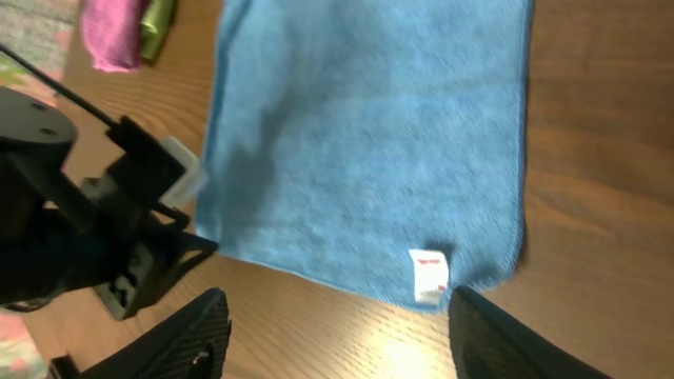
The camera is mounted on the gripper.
<question>In three-dimensional space, how far apart are pixel (329, 183) and pixel (430, 202)? Round it. Tell me briefly.</question>
<answer>Looks like 8 centimeters.</answer>
<question>Now find how far pixel (473, 225) is from pixel (284, 51). Round it. Tell me briefly.</question>
<answer>Approximately 23 centimeters.</answer>
<question>Need the closer of pixel (513, 290) and pixel (623, 316) to the camera. Answer in a sentence.</question>
<answer>Pixel (623, 316) is closer to the camera.</answer>
<question>I want the one farther from the camera, pixel (318, 184) or pixel (284, 51). Tell me briefly.</question>
<answer>Looks like pixel (284, 51).</answer>
